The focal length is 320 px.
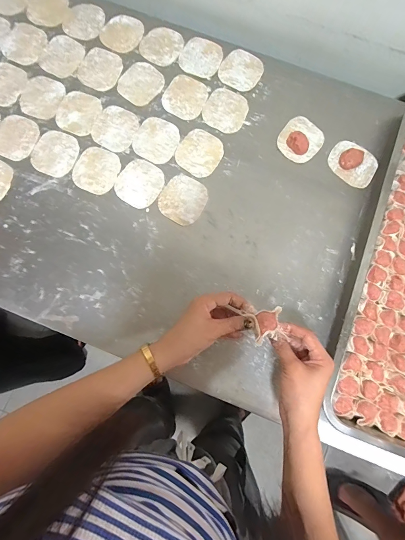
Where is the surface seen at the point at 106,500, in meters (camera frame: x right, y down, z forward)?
(-0.064, 0.154, 0.213)

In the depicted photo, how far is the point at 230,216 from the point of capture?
1.761 ft

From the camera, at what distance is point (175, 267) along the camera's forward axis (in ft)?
1.699

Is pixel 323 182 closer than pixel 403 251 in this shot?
No

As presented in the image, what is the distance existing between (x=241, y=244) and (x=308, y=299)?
13.9cm

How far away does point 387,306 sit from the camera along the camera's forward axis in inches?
19.01

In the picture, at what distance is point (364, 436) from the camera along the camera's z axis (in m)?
0.446

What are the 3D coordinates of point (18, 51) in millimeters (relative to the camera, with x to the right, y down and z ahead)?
(-353, -421, 612)

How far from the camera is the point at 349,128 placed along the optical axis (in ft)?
1.887

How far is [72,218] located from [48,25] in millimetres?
402

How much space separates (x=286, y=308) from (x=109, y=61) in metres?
0.550

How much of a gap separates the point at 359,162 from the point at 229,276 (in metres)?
0.304

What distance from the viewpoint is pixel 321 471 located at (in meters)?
0.341

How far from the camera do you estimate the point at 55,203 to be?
543mm

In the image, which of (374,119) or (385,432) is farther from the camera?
(374,119)

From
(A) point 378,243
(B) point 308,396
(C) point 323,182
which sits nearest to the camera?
(B) point 308,396

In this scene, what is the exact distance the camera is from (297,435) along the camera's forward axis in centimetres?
35.2

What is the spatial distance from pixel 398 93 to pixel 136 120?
0.502 meters

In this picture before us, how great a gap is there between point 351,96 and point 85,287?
58.1cm

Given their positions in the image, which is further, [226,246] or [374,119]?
[374,119]

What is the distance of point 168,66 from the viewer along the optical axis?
0.595 metres

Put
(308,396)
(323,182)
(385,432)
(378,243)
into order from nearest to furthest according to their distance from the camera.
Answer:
(308,396)
(385,432)
(378,243)
(323,182)

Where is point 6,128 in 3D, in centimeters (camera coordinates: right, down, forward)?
(-34.8, -25.2, 56.6)
